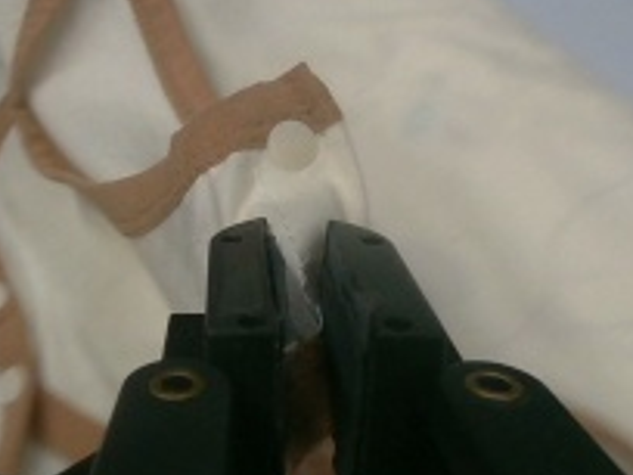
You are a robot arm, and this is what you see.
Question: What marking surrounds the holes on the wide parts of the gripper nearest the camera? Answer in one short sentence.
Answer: Each hole has a brass-coloured ring around it.

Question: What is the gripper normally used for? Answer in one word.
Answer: Grasping

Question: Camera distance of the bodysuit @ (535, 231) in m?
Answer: 0.192

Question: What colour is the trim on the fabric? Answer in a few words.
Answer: Light brown

